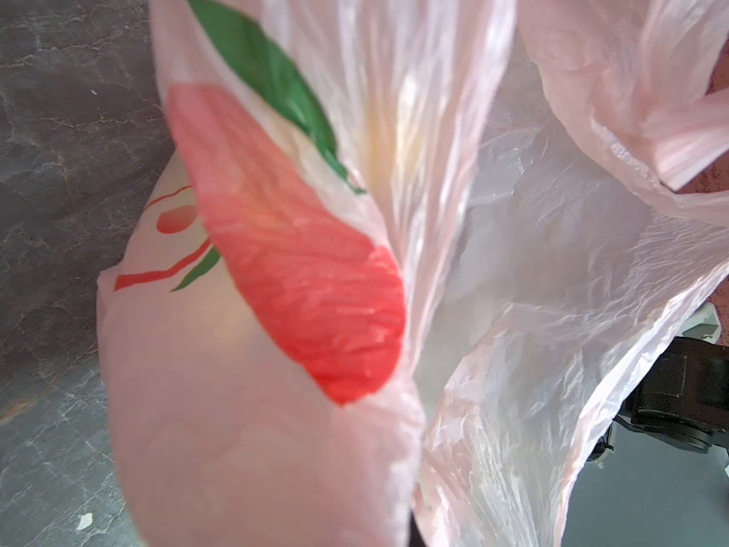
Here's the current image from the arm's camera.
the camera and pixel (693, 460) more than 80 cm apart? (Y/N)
N
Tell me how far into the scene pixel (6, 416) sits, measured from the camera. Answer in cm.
The camera is 18.5 cm from pixel (6, 416).
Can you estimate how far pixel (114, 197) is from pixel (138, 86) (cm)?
8.0 cm or so.
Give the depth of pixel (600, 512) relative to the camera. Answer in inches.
Close to 15.0 in.
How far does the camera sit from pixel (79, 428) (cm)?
Pixel (79, 428) sits about 19.7 cm away.
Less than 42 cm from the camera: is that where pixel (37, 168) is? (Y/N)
Y
